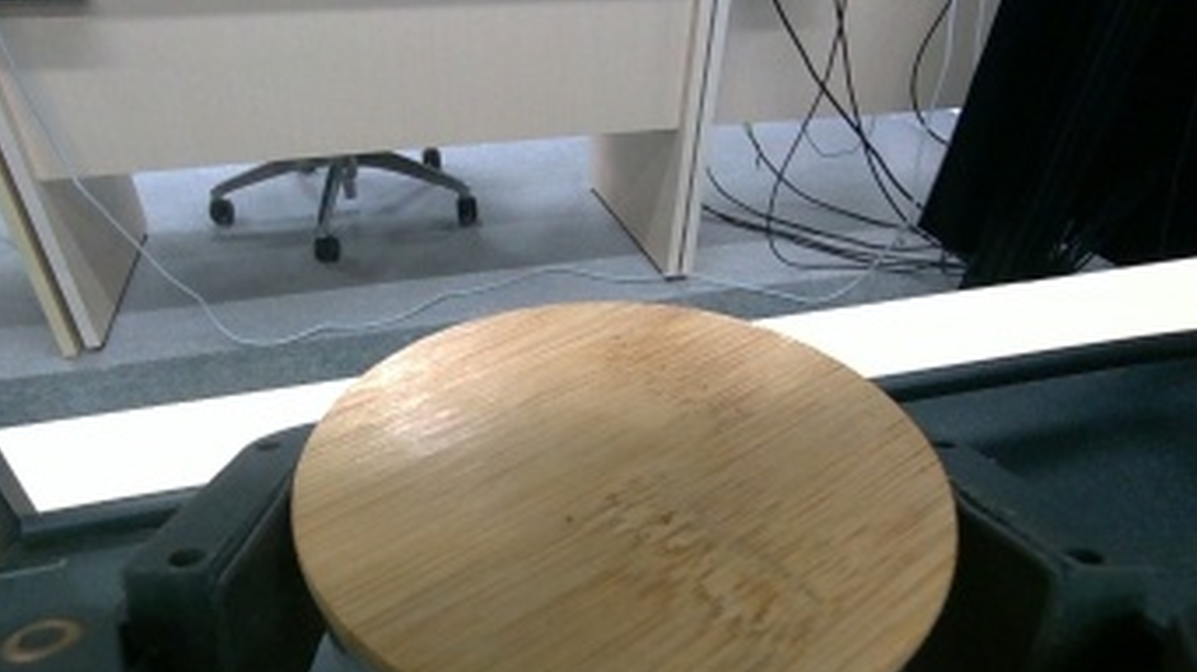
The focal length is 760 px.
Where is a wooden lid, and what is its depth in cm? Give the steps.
Location: (624, 537)
Edges: (295, 533), (953, 533)
Span in the image = 953 − 295 = 658 px
Real span ≈ 5.4 cm
Depth = focal length × real span ÷ span in the image = 760 × 5.4 ÷ 658 = 6.2 cm
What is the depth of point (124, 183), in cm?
165.3
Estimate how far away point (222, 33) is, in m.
1.18
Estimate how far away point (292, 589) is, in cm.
7.7
